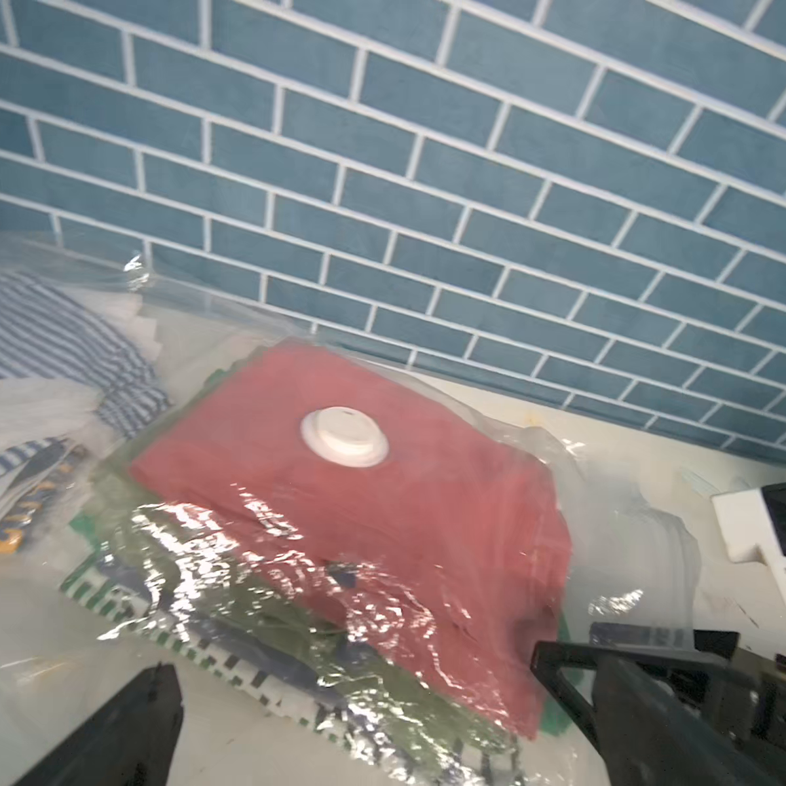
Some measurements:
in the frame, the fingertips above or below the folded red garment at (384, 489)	below
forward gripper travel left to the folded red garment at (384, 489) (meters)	0.150
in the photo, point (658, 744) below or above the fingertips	below
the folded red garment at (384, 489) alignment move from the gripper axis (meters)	left: 0.001, down: 0.074
